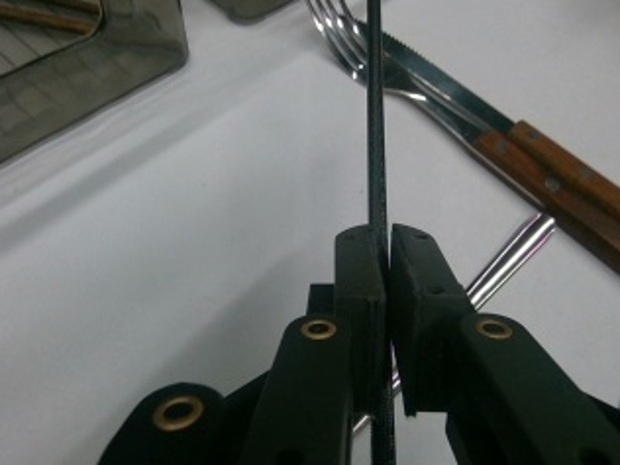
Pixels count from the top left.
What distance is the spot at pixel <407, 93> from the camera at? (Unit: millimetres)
It's roughly 195 mm from the lens.

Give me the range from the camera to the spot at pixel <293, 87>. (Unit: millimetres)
Maybe 195 mm.

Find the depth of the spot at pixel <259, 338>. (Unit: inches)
About 5.5 in from the camera.

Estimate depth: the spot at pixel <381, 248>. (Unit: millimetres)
I'd say 100 mm.

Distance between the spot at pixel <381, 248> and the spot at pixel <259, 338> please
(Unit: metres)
~0.060 m

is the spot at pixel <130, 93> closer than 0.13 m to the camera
no

